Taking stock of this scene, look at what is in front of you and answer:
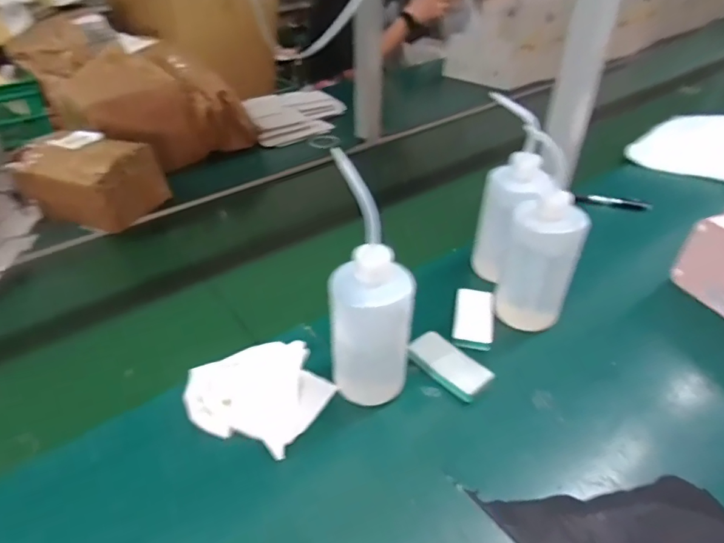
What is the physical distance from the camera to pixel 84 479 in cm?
41.8

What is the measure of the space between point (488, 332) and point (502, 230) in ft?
0.392

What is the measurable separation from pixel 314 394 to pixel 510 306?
261 millimetres

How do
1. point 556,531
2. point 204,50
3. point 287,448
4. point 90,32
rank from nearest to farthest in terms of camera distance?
point 556,531 < point 287,448 < point 90,32 < point 204,50

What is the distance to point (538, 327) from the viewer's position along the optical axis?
0.569 metres

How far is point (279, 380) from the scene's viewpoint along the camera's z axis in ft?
1.648

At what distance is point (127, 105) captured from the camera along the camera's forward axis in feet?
2.825

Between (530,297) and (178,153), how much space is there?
0.731 meters

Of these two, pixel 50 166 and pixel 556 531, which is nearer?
pixel 556 531

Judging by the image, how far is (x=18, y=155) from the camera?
77.2 cm

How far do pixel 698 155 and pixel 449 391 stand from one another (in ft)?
2.921

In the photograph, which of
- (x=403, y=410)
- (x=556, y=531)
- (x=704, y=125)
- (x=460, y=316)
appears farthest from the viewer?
(x=704, y=125)

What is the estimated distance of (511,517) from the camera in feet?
1.312

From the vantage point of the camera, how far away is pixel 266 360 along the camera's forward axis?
517 millimetres

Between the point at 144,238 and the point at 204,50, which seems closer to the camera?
the point at 144,238

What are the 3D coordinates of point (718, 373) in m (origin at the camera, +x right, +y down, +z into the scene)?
(0.405, 0.117, 0.556)

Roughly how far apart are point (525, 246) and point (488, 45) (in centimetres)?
111.8

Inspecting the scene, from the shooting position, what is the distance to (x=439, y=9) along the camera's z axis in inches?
63.87

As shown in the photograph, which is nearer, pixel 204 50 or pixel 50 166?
pixel 50 166

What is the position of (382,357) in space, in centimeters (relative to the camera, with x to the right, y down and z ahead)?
(2.0, 8.6, 46.8)

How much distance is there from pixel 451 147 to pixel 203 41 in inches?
37.55

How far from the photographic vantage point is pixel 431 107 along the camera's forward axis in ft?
5.440

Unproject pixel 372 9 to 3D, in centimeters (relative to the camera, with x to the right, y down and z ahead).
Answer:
(1.8, -49.4, 91.6)
